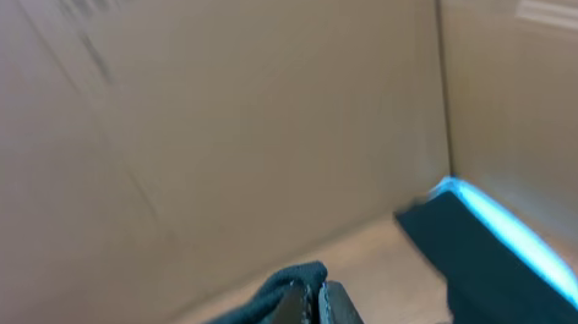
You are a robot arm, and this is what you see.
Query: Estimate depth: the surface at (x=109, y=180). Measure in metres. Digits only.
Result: 0.696
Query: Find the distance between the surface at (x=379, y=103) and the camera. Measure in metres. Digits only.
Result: 0.814
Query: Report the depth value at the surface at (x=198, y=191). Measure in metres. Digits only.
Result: 0.767
